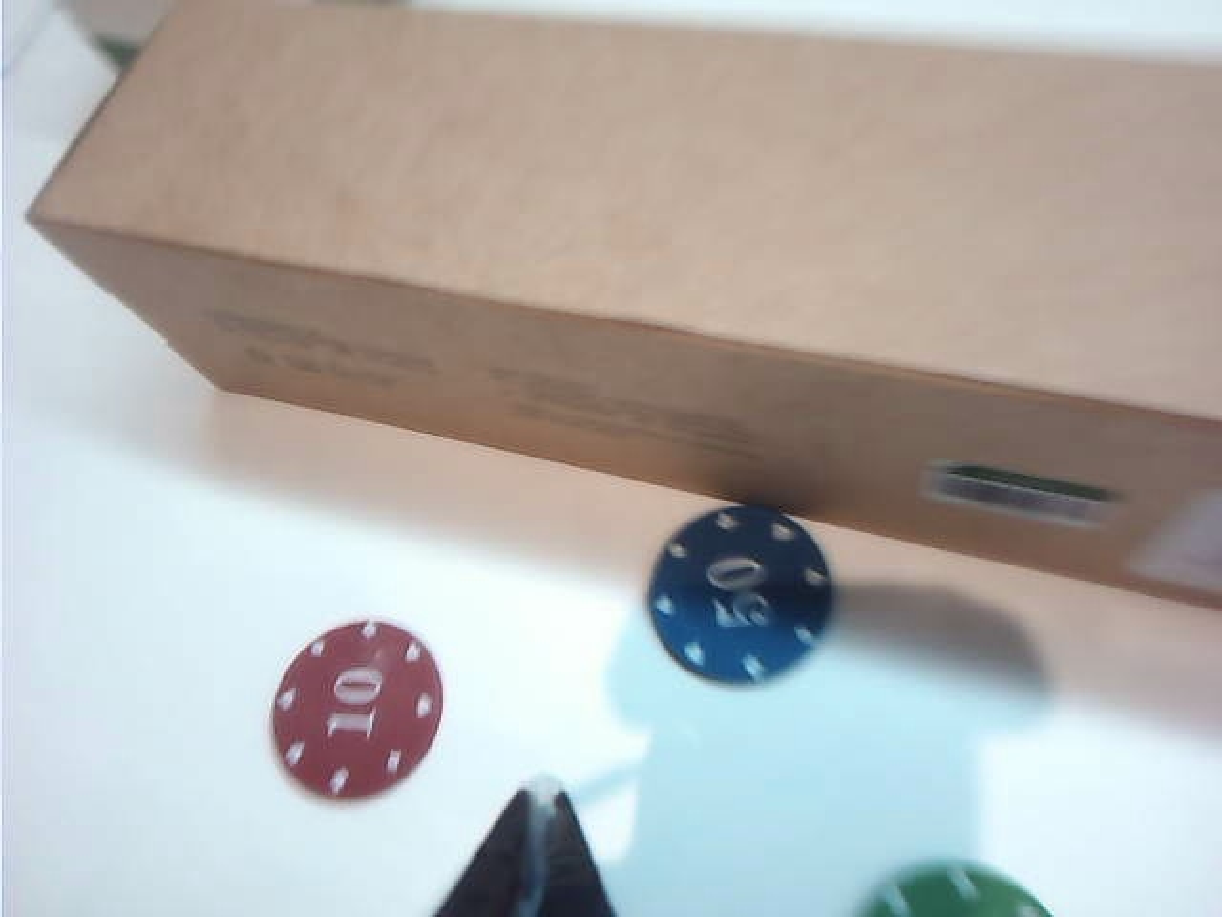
> depth from camera for the blue chip at [739, 595]
About 18.3 cm
> how wide the blue chip at [739, 595] is?
About 3.9 cm
